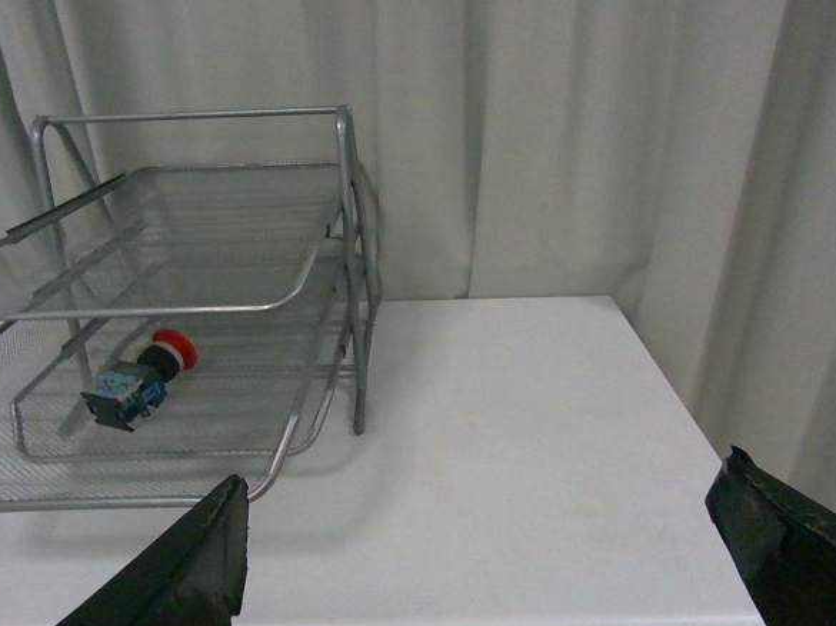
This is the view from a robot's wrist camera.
Prompt: Left or right: where is the button at (135, 380) relative to the jaws?
Response: Easy: left.

Prompt: Along the direction of approach, how far does the button at (135, 380) lie ahead of the tips?
Response: The button at (135, 380) is 273 millimeters ahead.

